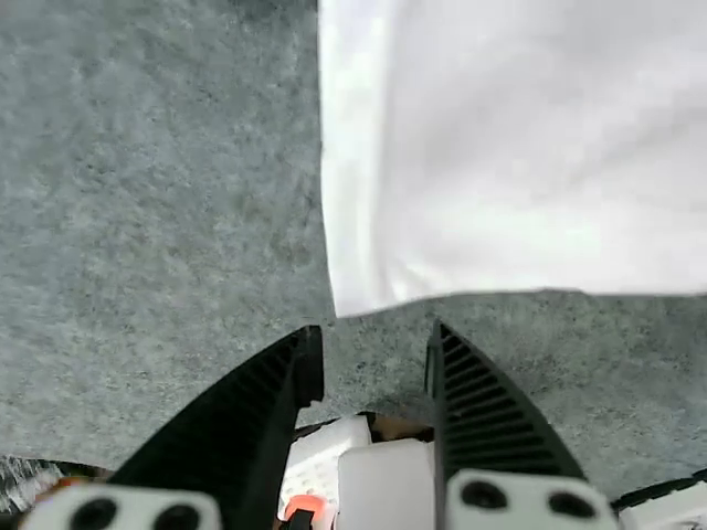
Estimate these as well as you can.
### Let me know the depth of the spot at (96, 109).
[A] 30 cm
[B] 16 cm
B

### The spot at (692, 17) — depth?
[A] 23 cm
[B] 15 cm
B

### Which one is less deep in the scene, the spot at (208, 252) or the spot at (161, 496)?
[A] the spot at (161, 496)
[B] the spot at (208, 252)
A

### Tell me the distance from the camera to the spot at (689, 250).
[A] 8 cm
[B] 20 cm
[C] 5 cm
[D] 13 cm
B

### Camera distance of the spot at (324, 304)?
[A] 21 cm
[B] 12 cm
A

